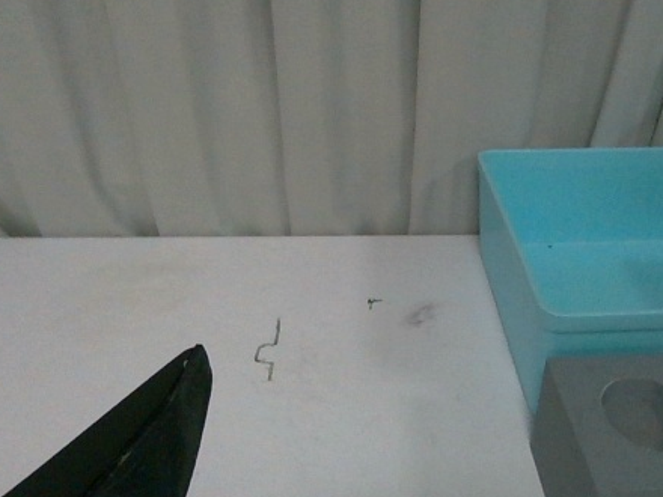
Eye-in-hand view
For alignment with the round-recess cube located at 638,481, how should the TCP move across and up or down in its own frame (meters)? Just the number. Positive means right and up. [0.109, -0.176]
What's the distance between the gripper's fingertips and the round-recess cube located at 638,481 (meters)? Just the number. 0.233
